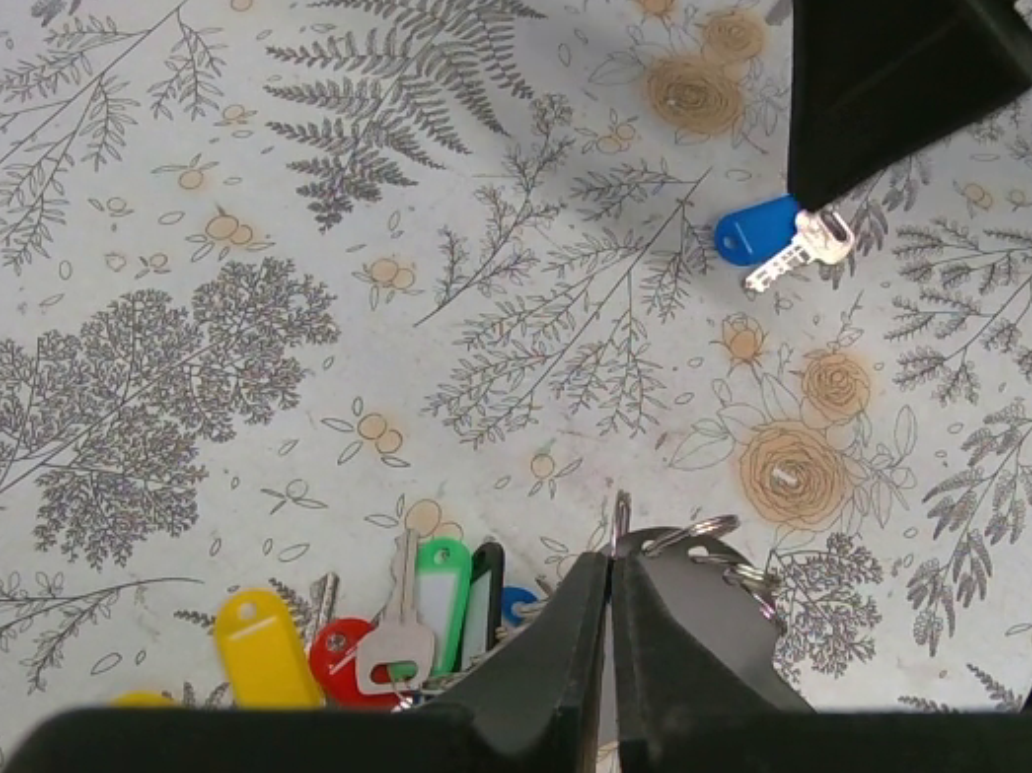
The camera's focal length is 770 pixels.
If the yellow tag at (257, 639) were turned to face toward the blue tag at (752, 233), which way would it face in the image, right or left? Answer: Right.
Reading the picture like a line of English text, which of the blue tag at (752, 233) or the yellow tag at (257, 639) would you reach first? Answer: The yellow tag.
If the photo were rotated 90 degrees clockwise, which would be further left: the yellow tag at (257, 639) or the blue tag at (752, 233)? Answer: The yellow tag.
